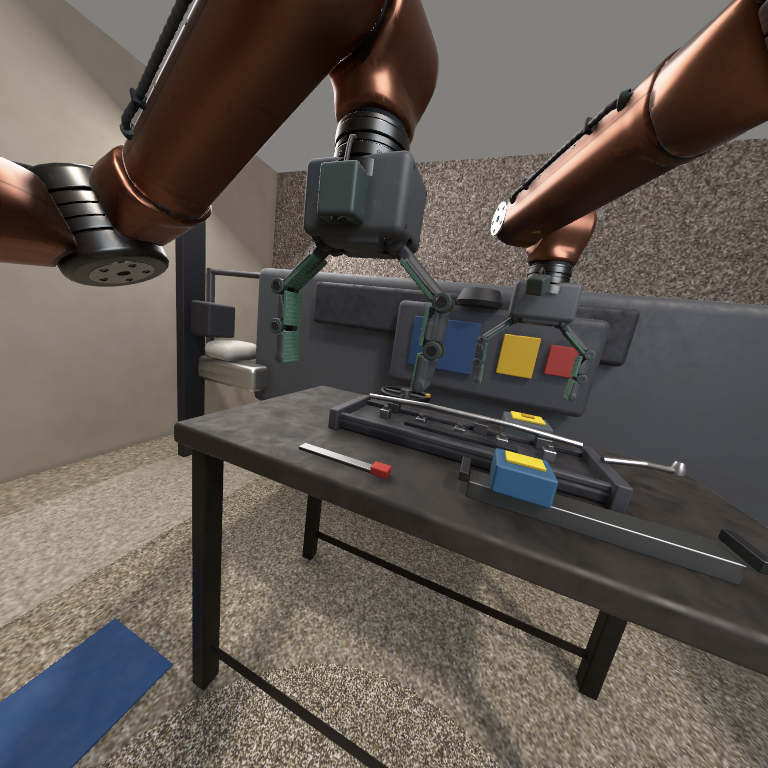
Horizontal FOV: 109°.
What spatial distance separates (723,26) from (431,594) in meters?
1.485

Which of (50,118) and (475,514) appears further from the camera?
(50,118)

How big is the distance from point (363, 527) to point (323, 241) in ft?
5.062

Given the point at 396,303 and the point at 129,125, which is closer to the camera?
the point at 129,125

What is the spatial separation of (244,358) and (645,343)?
2.149m

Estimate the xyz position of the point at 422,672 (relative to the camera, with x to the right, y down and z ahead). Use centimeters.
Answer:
(12.5, 94.0, 88.4)

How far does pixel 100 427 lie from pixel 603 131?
2.595 metres

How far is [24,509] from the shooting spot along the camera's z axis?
4.231ft

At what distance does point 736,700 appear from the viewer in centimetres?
93.0

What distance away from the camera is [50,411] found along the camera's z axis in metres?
1.542

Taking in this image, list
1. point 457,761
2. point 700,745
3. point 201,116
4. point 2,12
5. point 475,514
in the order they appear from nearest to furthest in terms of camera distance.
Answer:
point 201,116 → point 475,514 → point 457,761 → point 700,745 → point 2,12

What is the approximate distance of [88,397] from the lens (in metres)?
1.681

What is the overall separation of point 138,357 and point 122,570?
1397mm

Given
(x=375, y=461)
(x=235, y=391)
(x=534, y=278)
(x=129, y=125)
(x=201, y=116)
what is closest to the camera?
(x=201, y=116)

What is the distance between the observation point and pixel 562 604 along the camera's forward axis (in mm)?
1195

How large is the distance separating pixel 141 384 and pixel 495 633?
8.254ft

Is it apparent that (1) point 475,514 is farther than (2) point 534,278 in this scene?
Yes

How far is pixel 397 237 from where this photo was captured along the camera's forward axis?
0.710ft

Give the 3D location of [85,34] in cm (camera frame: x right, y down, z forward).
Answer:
(-153.1, -179.3, 139.2)

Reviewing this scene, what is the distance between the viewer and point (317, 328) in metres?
1.633

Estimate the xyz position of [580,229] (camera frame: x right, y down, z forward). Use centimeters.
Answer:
(29.0, -22.8, 40.1)

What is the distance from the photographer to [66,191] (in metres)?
0.272

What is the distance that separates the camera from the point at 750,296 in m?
1.624
